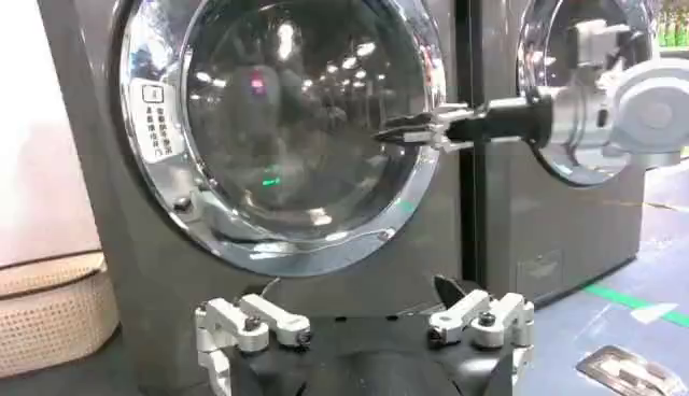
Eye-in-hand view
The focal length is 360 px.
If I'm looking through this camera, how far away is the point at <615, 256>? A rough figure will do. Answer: 103 centimeters
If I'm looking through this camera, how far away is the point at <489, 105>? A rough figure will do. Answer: 39 centimeters
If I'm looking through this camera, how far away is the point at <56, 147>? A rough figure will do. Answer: 115 centimeters
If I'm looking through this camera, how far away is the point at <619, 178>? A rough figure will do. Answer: 99 centimeters
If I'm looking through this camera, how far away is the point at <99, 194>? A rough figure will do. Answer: 49 centimeters
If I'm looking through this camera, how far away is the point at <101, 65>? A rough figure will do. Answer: 45 centimeters
